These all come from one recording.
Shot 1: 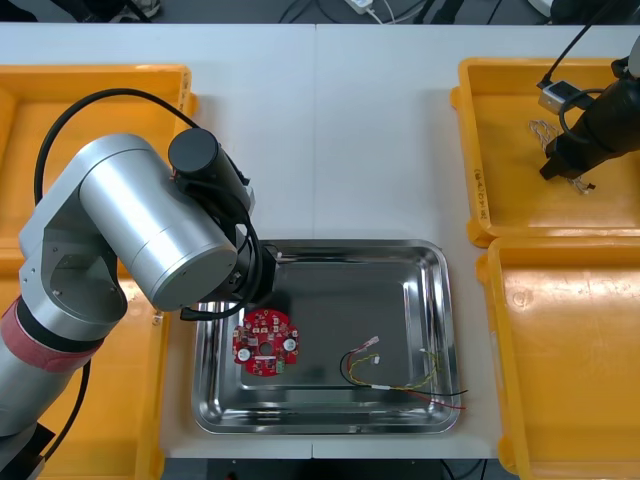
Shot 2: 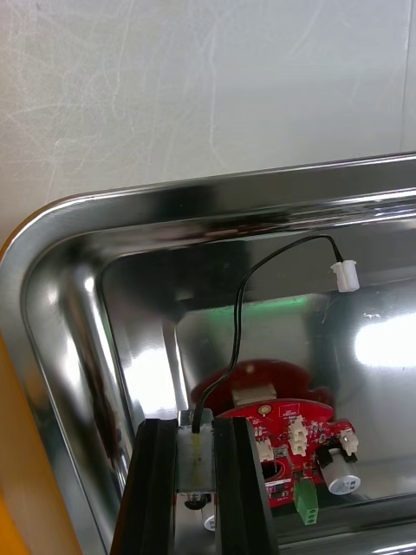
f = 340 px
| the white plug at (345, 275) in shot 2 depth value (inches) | 6 |
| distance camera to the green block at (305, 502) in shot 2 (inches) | 7 |
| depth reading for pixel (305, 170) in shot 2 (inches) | 4 |
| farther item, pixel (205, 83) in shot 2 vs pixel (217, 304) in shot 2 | pixel (217, 304) in shot 2 |
